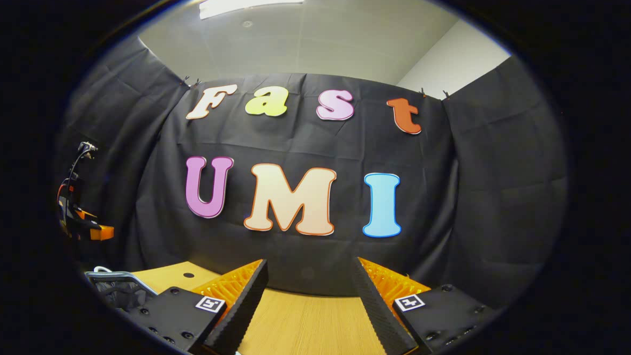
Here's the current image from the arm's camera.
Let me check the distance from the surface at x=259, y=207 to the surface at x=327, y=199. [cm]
27.9cm.

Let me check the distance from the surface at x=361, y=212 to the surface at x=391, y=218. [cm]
14.1cm.

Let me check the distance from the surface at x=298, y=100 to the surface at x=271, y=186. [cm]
54.5cm.

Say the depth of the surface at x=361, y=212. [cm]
68.8cm.

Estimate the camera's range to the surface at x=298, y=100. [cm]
84.2cm.

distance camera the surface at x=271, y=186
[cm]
68.3cm.

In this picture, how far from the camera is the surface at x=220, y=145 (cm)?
71.8cm.

